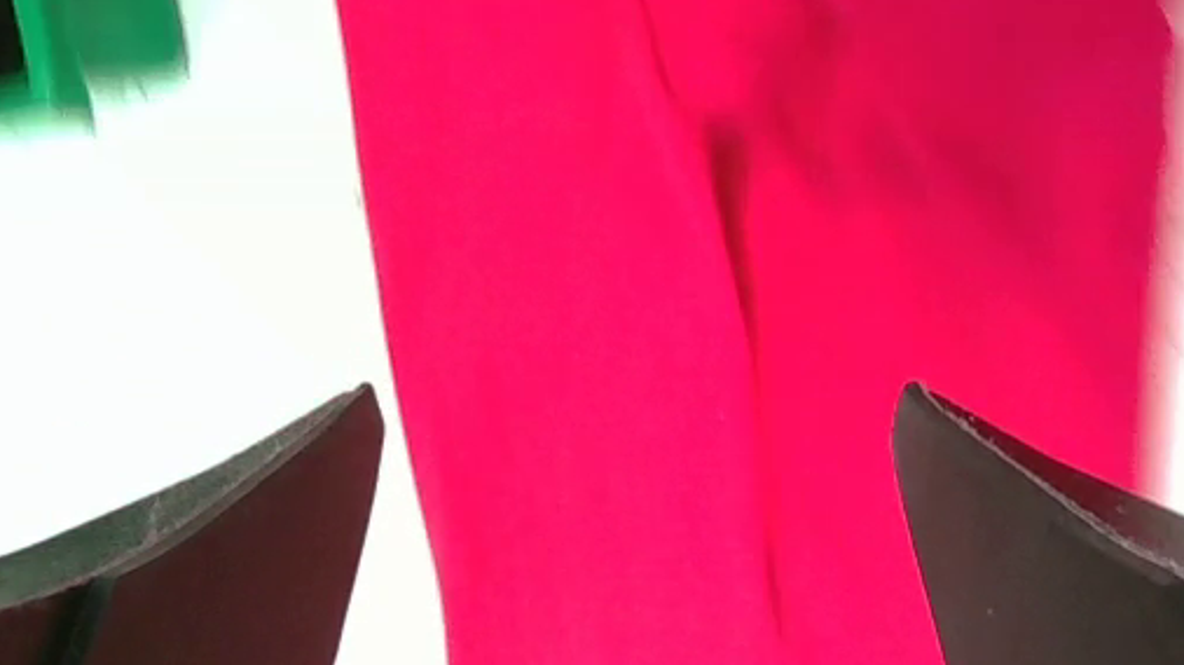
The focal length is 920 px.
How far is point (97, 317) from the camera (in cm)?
40.0
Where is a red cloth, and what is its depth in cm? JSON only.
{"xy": [756, 38], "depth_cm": 23.3}
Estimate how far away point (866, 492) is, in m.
0.245
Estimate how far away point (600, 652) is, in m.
0.299
